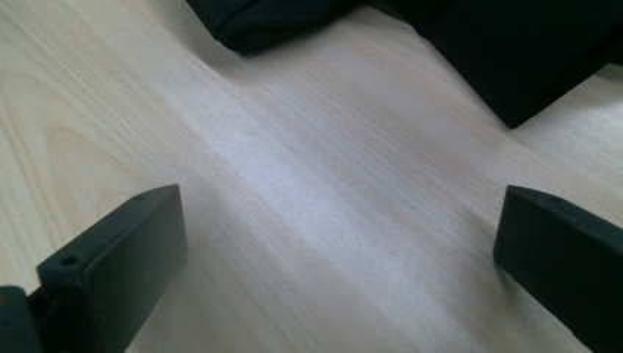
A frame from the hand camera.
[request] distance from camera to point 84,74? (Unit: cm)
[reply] 13
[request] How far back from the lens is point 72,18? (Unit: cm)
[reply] 15
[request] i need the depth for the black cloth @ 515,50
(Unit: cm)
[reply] 11
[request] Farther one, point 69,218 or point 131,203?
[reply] point 69,218
